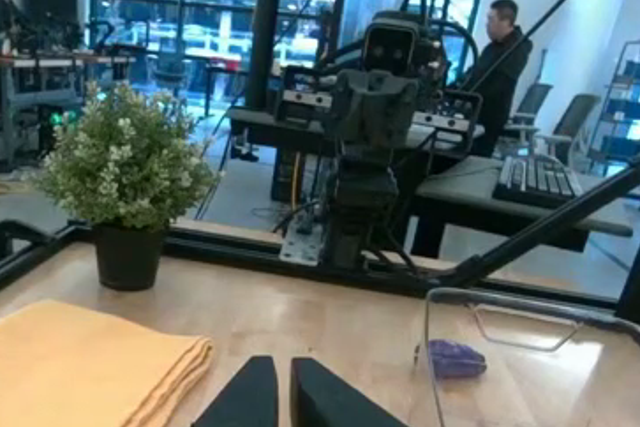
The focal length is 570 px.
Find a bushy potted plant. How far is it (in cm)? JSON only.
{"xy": [127, 177], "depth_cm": 54.5}
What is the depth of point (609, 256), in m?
0.906
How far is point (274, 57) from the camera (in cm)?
121.4
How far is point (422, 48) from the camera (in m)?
0.533
